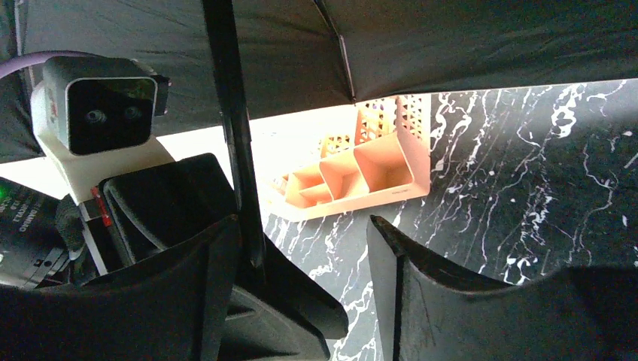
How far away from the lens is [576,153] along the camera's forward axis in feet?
1.190

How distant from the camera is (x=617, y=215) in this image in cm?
31.5

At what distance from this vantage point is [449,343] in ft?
0.203

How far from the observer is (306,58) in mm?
386

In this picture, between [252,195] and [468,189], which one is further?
[468,189]

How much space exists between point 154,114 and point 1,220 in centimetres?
10.7

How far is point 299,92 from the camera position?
0.407 meters

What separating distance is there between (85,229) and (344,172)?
1.458 ft

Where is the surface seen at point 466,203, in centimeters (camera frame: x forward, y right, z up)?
(43.4, 19.7, -2.6)

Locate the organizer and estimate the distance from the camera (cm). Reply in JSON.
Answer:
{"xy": [361, 173], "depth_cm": 51.5}

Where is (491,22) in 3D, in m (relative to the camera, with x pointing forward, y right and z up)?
(0.329, 0.176, 0.165)

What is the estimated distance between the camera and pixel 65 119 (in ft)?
0.546

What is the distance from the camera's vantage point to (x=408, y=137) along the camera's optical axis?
0.477 m

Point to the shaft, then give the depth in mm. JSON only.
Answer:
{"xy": [233, 128], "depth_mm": 128}

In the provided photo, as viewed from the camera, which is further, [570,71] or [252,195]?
[570,71]

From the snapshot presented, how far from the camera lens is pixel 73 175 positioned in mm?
180

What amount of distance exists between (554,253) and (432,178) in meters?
0.189

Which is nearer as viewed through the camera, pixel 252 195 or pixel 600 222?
pixel 252 195

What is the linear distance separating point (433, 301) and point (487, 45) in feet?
1.221
